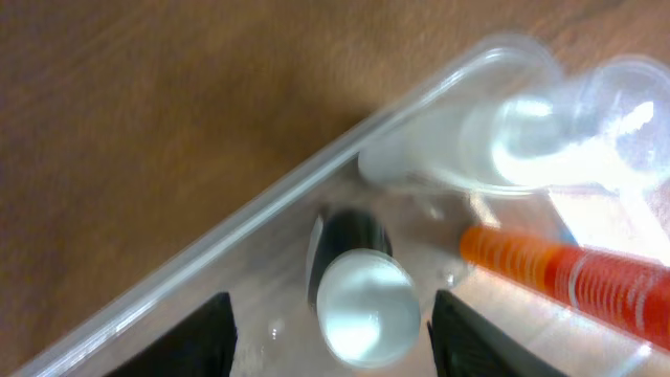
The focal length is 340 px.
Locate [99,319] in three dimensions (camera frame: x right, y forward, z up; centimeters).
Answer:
(-13.9, 19.7, -7.6)

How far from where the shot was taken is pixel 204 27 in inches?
7.94

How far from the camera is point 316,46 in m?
0.210

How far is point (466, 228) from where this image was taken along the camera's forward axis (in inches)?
8.84

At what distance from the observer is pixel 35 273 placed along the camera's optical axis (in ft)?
0.631

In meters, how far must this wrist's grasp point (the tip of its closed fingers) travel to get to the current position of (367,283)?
0.012

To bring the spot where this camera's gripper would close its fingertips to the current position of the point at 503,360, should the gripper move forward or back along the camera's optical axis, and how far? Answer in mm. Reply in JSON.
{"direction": "back", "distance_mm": 37}

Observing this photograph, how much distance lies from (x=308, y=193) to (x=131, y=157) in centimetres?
10.6

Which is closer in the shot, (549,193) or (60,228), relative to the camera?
(60,228)

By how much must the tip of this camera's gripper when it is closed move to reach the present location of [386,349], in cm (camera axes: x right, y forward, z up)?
(1.5, 0.1, -1.2)

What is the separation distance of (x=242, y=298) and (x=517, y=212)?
0.620 ft

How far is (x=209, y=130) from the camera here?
0.203 metres

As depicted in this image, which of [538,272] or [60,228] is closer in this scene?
[538,272]

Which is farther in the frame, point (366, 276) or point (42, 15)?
point (42, 15)

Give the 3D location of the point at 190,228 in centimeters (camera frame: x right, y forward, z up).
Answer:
(-8.7, 20.3, -2.3)

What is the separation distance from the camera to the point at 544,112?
0.277ft

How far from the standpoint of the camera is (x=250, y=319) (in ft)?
0.683

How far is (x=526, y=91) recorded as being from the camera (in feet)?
0.747

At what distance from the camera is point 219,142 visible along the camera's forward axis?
0.669 ft

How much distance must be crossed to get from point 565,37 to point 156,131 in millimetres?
275

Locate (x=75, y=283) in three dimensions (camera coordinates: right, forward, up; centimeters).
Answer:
(-15.1, 19.5, -5.4)

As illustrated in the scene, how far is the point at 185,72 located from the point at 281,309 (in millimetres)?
154

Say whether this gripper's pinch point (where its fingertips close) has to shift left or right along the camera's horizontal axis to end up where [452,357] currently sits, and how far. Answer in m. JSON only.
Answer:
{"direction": "right", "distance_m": 0.029}

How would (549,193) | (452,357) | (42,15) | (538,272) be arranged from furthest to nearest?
(549,193) > (42,15) > (538,272) > (452,357)

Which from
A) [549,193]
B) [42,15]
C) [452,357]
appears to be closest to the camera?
[452,357]

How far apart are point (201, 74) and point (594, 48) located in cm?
26.4

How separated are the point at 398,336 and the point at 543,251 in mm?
96
